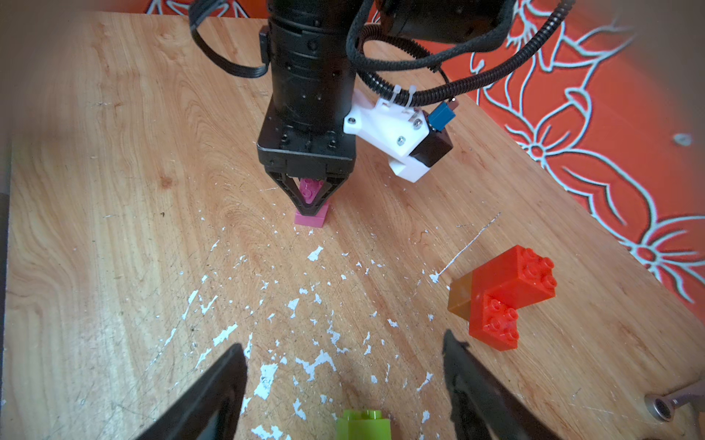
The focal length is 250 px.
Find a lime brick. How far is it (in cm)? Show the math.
Pixel: (364, 424)
Edge pixels: (336, 424), (390, 424)
Span in the image = 390 - 336 = 54 px
True span ≈ 4.1 cm
Distance = focal length * true span / span in the image = 250 * 4.1 / 54 = 19.0 cm
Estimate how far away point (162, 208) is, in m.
0.249
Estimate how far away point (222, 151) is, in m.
0.305
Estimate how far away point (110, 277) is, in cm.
20.8
